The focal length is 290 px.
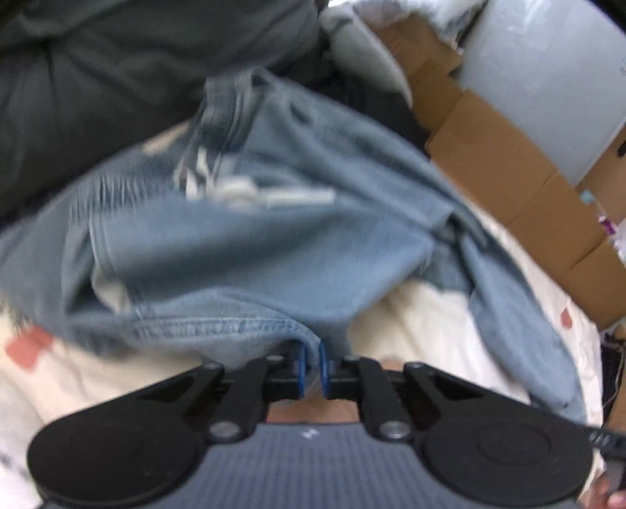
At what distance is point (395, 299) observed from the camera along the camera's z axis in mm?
302

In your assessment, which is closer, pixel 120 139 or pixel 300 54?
pixel 120 139

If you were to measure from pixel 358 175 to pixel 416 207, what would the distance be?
0.08 meters

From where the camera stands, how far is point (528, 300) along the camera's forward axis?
402 millimetres

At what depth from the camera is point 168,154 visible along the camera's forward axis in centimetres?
29.7

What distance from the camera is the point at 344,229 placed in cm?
26.2

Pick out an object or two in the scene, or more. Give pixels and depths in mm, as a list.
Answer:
- cream printed bedsheet [423, 333]: 287 mm
- bed [531, 251]: 571 mm

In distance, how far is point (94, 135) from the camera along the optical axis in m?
0.23

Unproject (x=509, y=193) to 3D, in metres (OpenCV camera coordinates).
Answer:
(0.477, -0.176, 0.557)

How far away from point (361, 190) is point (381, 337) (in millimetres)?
170

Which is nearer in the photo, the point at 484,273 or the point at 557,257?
the point at 484,273

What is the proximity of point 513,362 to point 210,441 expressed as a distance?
1.195 feet

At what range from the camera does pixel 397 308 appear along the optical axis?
0.972ft

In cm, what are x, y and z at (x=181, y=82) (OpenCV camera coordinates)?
(-17.1, -23.9, 29.1)

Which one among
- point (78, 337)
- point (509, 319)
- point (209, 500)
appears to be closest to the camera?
point (209, 500)

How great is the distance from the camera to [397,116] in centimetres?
41.8

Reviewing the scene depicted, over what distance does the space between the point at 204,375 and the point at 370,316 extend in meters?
0.22

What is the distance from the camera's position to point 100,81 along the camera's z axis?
0.20 metres
